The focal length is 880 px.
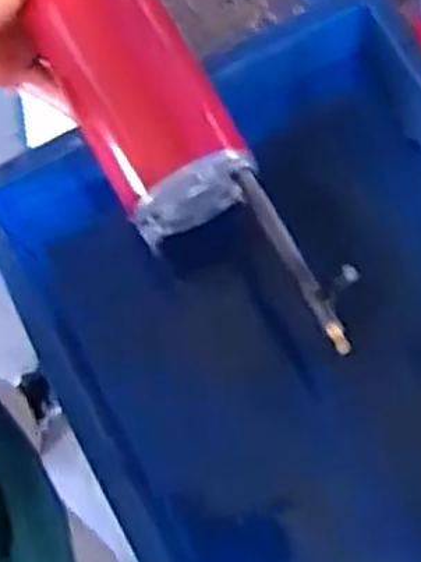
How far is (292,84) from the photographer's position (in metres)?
0.601

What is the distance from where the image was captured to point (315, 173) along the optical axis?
66.2 centimetres

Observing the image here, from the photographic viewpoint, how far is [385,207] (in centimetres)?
67.4

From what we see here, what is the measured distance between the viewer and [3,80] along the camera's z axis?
1.817 feet

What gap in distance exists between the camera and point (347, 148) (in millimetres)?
646

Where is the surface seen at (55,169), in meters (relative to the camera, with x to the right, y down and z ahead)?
(-0.098, -0.071, 0.564)

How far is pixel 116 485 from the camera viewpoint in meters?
0.501

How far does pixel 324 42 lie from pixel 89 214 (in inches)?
8.03

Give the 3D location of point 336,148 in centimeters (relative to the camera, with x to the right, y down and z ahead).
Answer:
(9.3, -9.8, 64.7)

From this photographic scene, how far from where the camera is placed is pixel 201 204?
0.498 m

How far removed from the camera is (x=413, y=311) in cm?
71.0

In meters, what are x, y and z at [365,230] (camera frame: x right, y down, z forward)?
(0.122, -0.039, 0.687)

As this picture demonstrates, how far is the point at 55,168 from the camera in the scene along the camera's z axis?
56.3cm
